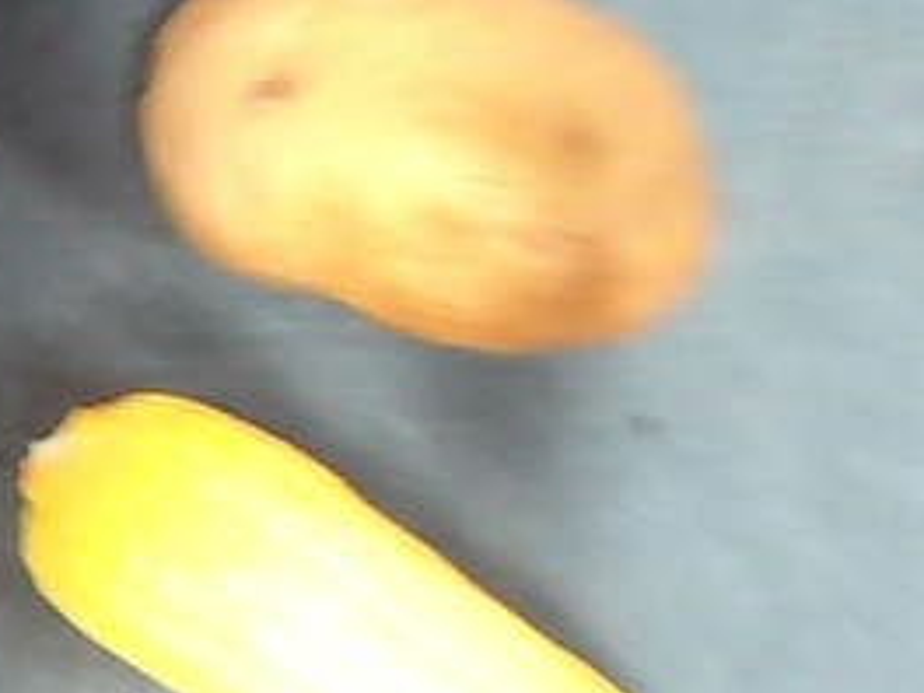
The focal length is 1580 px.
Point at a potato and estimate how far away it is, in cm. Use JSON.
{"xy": [393, 120], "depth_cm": 23.6}
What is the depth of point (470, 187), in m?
0.238
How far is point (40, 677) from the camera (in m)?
0.255
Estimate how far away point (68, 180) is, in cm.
26.9
